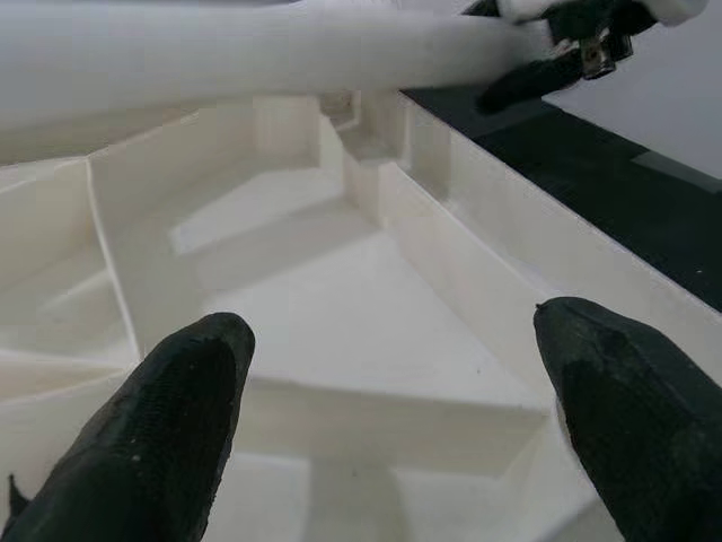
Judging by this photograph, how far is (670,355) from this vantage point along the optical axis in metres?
0.070

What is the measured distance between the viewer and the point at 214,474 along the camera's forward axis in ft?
0.259

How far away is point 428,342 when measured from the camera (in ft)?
0.571

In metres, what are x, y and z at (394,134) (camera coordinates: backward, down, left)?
(-0.275, -0.082, -0.016)

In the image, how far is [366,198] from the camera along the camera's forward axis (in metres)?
0.247

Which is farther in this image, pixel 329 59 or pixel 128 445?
pixel 329 59

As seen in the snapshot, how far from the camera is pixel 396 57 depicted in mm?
244

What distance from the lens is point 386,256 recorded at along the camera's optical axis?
0.719 feet

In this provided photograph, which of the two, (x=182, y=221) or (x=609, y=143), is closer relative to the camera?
(x=182, y=221)

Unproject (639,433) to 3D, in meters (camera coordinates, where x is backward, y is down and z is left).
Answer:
(-0.068, 0.024, -0.040)

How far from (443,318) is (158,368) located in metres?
0.131

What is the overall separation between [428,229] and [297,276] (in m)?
0.063

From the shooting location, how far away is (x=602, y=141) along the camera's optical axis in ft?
1.202

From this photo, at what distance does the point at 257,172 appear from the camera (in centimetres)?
27.0

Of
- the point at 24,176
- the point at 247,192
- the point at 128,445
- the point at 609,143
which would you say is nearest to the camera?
the point at 128,445

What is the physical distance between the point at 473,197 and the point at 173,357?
0.192 m

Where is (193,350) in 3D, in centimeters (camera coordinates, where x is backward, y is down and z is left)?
(-7.9, 1.3, 3.0)

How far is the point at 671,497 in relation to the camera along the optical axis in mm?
62

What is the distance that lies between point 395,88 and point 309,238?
106mm

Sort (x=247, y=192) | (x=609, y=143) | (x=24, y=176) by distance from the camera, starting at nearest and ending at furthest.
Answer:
1. (x=24, y=176)
2. (x=247, y=192)
3. (x=609, y=143)

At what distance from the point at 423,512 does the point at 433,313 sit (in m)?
0.082

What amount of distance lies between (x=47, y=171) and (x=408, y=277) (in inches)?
6.35

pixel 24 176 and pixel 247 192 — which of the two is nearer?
pixel 24 176
